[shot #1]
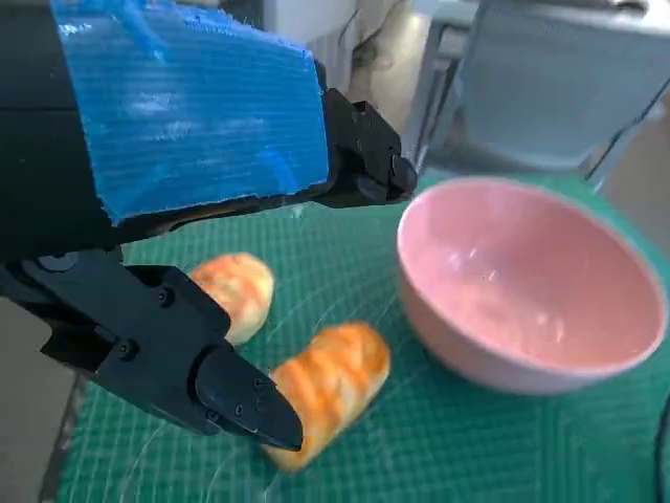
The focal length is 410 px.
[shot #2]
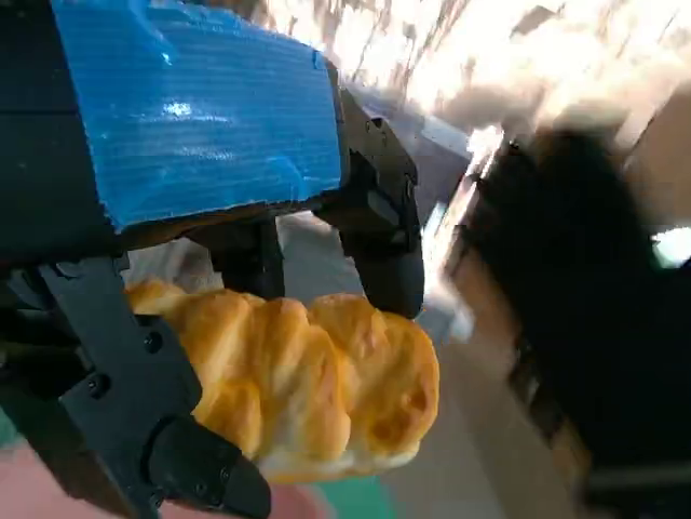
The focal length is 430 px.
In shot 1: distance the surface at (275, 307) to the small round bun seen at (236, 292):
57 mm.
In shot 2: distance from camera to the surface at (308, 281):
909 mm.
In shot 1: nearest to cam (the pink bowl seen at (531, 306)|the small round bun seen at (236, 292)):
The small round bun.
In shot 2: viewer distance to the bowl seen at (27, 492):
211 mm.
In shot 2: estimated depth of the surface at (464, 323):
1088 mm.
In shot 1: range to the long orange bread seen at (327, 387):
278 mm.
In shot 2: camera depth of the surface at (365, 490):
443 mm.
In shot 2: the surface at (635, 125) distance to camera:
3174 mm.
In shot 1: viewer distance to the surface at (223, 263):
336 mm.
